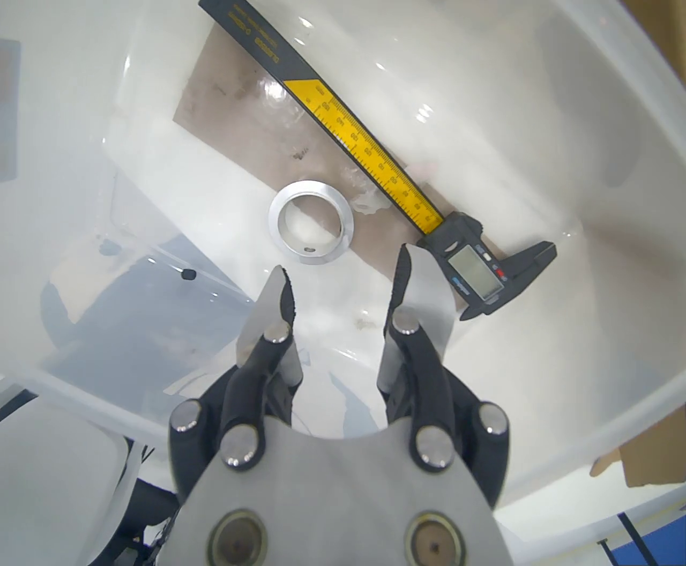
Prompt: camera to the surface at (x=272, y=178) distance pls
I need it in inches.
Response: Roughly 5.8 in from the viewpoint.

Prompt: Depth reading at the surface at (x=329, y=364) in inches?
Response: Close to 8.3 in.

Prompt: The surface at (x=224, y=429) or the surface at (x=382, y=238): which one is farther away from the camera?
Response: It's the surface at (x=382, y=238).

